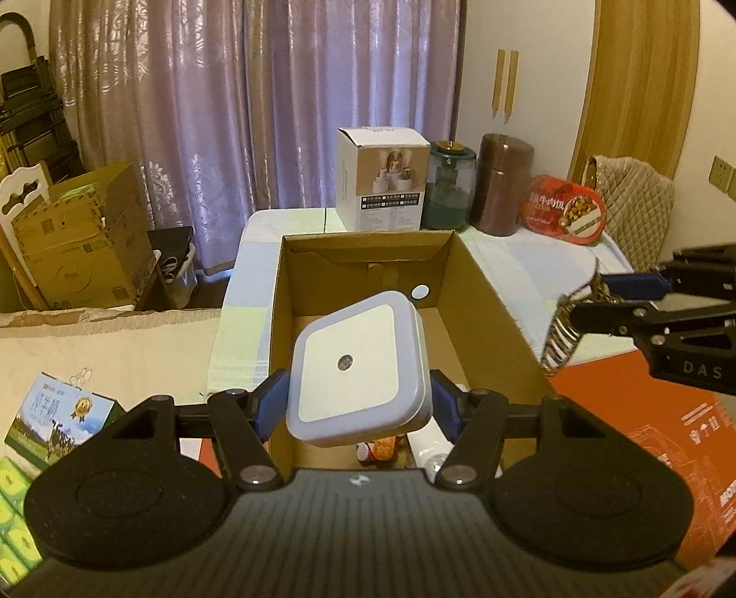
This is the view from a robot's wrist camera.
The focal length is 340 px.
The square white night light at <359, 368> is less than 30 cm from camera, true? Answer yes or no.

yes

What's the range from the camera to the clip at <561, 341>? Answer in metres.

Roughly 0.184 m from the viewpoint.

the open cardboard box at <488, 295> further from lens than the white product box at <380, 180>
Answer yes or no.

no

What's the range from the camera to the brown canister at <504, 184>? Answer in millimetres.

Close to 598 mm.

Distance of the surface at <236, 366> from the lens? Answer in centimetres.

39.8 cm, roughly.

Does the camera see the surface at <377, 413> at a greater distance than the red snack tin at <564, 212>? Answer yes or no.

no

